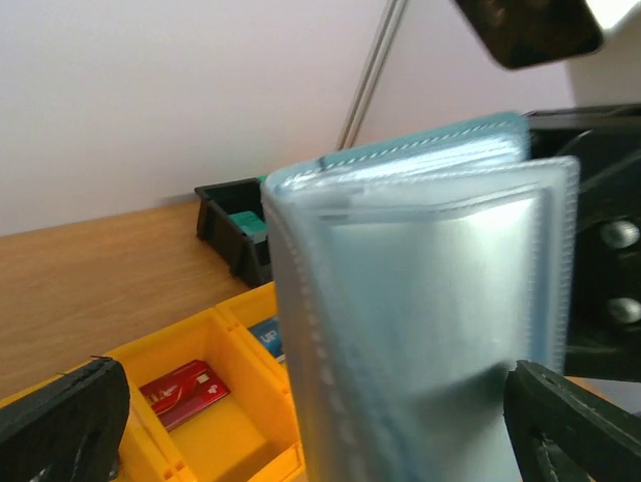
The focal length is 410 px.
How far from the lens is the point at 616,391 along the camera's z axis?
0.67 m

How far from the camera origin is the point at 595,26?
0.325 feet

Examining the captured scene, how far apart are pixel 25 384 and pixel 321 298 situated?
0.44 meters

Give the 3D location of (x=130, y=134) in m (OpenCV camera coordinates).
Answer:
(-0.268, -0.151, 0.566)

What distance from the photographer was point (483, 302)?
0.09 metres

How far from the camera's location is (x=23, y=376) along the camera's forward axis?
0.39 m

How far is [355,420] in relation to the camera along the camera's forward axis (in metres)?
0.08

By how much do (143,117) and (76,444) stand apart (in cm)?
56.9

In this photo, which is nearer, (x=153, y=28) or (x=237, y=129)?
(x=153, y=28)

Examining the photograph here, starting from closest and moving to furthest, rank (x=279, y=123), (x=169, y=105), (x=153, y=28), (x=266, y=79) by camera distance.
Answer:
(x=153, y=28), (x=169, y=105), (x=266, y=79), (x=279, y=123)

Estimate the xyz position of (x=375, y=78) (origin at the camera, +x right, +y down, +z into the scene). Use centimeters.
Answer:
(11.2, -33.1, 82.5)

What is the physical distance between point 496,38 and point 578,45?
2.4 centimetres

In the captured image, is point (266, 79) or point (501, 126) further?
point (266, 79)

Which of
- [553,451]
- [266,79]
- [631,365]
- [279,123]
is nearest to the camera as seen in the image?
[553,451]

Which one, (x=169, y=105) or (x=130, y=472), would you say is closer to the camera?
(x=130, y=472)

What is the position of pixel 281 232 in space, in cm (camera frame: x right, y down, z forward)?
(-0.8, -0.2, 8.5)

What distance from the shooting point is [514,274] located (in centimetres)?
9.0

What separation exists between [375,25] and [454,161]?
779 mm

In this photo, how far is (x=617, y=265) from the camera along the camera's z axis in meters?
0.10

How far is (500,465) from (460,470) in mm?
15

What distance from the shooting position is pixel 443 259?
0.274ft

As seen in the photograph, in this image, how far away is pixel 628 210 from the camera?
9.3 cm

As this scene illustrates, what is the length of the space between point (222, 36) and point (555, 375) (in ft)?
2.02
